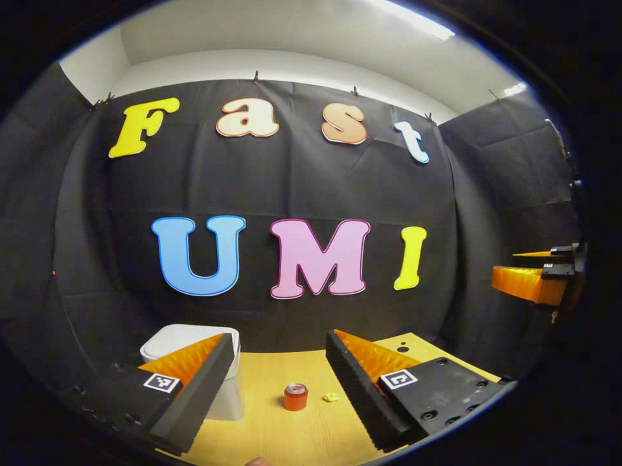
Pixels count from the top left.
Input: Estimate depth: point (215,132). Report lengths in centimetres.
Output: 63.7 cm
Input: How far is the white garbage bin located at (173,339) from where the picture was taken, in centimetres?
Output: 35.4 cm
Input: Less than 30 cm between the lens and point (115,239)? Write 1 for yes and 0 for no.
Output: 0
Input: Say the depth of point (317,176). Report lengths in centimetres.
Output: 72.4 cm
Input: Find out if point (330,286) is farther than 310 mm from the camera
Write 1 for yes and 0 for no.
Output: 1
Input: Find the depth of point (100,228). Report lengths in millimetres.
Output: 497 mm
